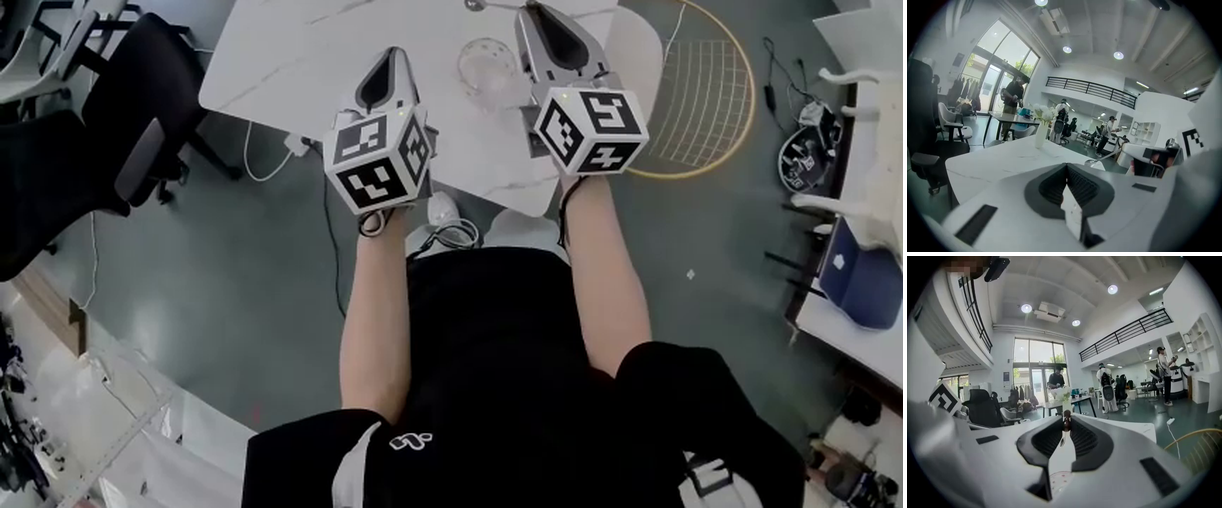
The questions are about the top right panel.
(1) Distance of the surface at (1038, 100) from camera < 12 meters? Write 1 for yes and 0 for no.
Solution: 1
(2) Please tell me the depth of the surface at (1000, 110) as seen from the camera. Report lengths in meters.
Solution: 3.23 meters
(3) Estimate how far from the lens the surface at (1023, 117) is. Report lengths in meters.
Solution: 1.61 meters
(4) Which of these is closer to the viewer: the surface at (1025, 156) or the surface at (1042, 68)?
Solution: the surface at (1025, 156)
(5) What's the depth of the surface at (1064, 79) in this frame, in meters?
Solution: 4.53 meters
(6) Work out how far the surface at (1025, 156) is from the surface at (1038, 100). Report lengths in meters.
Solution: 5.32 meters
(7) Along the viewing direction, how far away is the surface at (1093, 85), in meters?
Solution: 3.98 meters
